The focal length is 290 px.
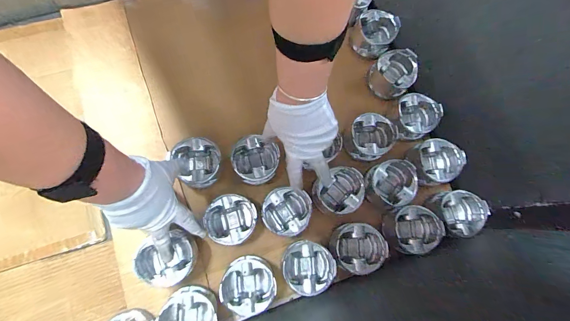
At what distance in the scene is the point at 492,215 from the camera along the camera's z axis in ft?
1.703

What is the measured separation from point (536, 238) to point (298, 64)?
0.460 m

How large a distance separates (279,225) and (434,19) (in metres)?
0.500

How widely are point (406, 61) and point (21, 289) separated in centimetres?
82.1

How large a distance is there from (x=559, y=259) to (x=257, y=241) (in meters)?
0.473

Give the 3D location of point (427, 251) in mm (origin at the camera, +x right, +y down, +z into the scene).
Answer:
(248, 158, 505)

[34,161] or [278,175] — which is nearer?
[34,161]

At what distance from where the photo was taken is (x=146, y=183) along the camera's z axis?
35.0 centimetres

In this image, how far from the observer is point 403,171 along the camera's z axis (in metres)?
0.556

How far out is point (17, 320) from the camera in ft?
1.584

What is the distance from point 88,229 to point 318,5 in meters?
0.524

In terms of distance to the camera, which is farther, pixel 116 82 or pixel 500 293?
pixel 116 82

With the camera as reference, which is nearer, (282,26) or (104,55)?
(282,26)

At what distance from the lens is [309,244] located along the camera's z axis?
1.624 feet

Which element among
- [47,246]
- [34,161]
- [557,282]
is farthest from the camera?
[47,246]

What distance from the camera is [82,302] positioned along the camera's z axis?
0.489 metres

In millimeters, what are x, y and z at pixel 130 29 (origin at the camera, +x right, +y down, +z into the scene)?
(-322, -273, 606)

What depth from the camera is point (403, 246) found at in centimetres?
52.0

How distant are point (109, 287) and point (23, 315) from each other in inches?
5.74

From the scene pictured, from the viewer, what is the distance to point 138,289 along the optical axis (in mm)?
496

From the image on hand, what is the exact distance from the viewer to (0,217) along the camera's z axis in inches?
20.06

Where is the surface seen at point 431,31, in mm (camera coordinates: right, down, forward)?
(292, -259, 582)

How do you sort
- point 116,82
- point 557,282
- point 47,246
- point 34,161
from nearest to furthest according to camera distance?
1. point 34,161
2. point 557,282
3. point 47,246
4. point 116,82
